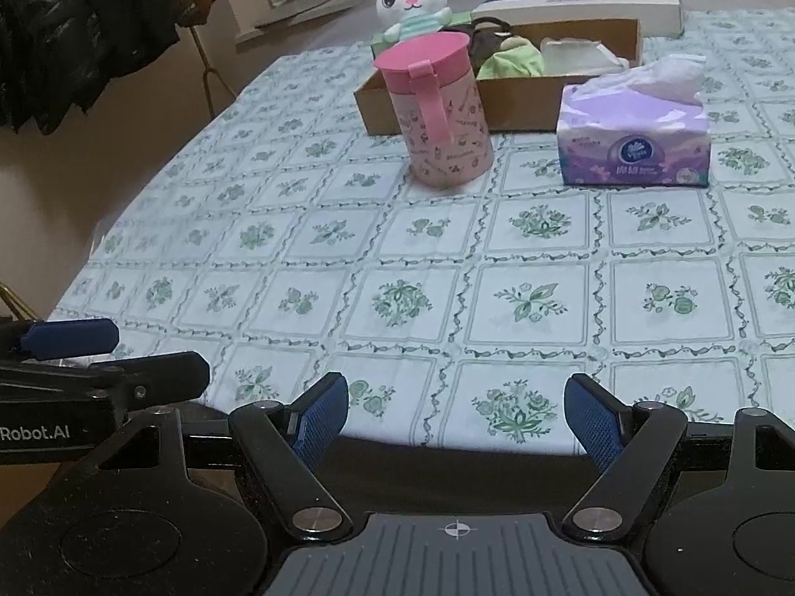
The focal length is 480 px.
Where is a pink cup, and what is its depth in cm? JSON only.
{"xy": [427, 71], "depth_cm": 38.8}
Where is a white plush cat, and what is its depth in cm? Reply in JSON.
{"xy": [413, 6], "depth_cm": 71.6}
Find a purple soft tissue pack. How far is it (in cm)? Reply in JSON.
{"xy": [615, 138], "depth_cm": 37.7}
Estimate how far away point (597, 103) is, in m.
0.39
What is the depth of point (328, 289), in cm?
40.4
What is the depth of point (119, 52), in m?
0.88
